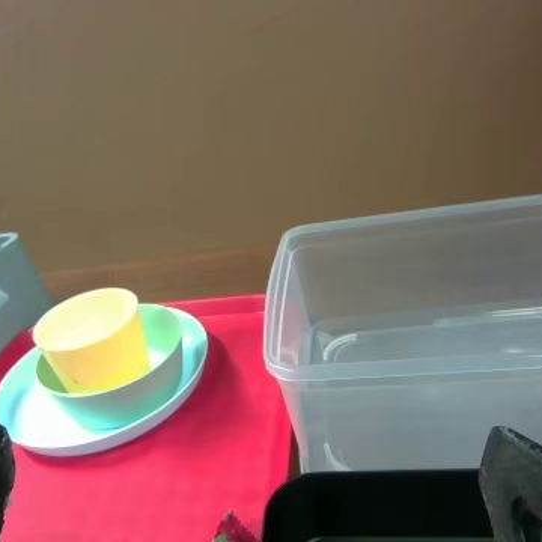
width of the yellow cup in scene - 0.067m
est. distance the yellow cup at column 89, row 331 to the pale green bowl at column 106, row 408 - 0.057m
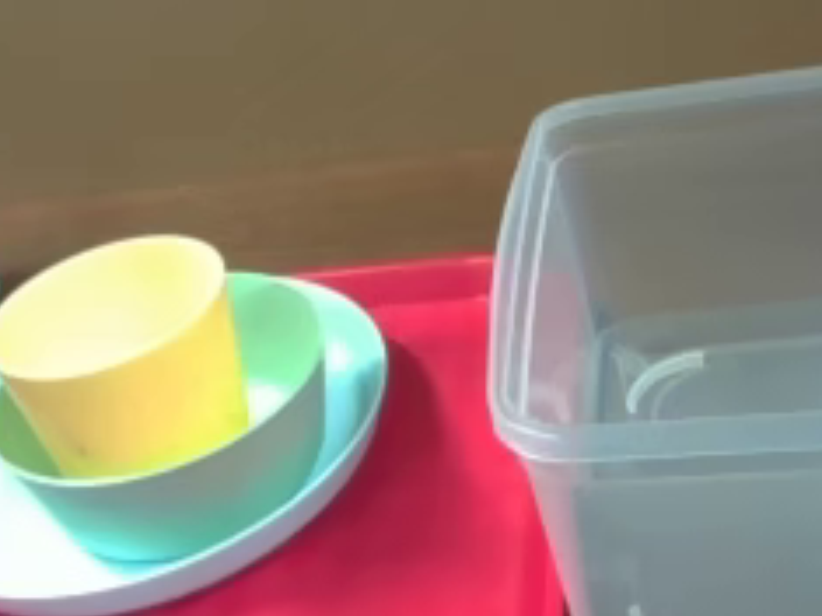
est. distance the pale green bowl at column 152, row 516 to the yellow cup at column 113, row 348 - 0.053m
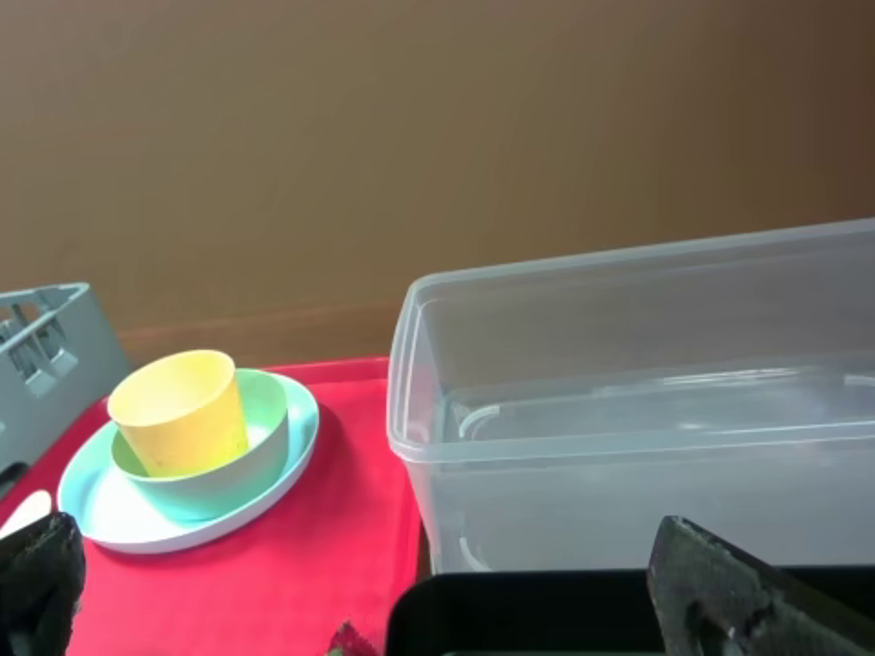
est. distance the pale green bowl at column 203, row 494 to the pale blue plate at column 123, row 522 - 0.071m
